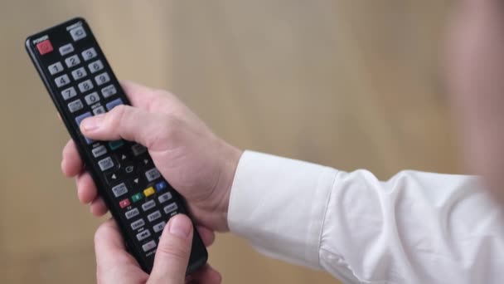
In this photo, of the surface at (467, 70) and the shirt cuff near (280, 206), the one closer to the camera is the surface at (467, 70).
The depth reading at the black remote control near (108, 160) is 0.686 meters.
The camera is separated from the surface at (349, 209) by 0.681 meters.
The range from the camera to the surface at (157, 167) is 0.690 meters.
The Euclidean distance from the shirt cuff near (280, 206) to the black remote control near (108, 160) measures 0.134 meters.
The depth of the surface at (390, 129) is 0.902 meters.
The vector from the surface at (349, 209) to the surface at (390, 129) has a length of 0.239 meters.
